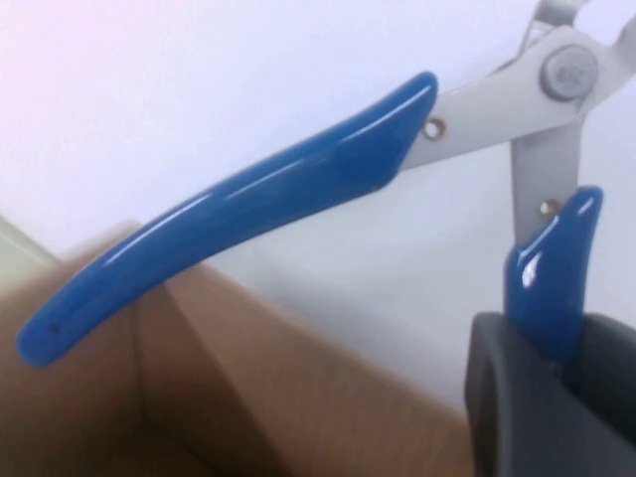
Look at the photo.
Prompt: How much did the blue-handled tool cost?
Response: Can't tell from the photo.

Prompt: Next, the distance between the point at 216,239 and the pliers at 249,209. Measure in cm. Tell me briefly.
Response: Around 1.0 centimeters, point to point.

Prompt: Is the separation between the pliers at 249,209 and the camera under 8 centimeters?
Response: no

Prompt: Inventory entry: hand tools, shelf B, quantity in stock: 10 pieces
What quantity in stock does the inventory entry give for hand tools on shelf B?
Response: The entry gives a quantity of 10 pieces in stock.

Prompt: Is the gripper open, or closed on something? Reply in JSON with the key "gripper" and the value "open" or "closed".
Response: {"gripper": "closed"}

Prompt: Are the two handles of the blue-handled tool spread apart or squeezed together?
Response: The two handles are spread apart.

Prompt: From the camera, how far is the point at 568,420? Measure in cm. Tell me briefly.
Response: Depth: 7.7 centimeters.

